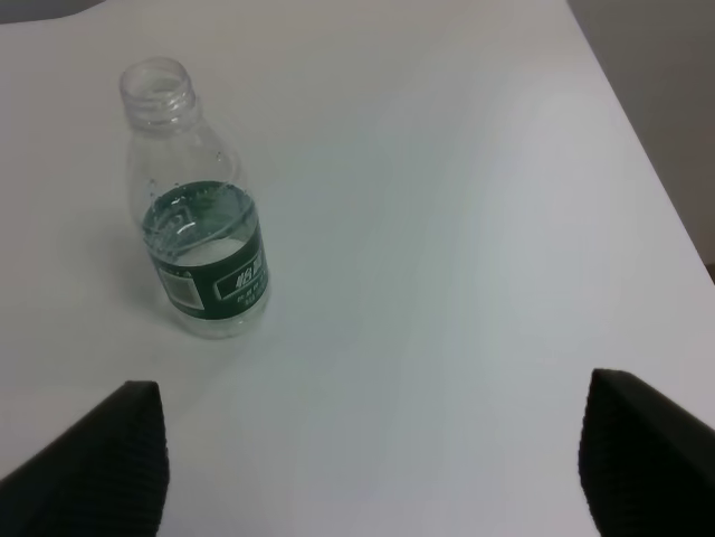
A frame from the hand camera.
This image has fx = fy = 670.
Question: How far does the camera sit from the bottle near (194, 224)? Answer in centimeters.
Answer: 32.2 cm.

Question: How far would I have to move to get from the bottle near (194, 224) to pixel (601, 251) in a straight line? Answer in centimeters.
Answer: 25.2 cm.

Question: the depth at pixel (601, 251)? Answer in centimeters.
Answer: 42.3 cm.

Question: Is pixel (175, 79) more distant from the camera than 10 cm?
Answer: Yep.

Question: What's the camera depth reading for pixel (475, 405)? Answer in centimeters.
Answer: 36.1 cm.

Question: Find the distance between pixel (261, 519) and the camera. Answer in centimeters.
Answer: 32.8 cm.

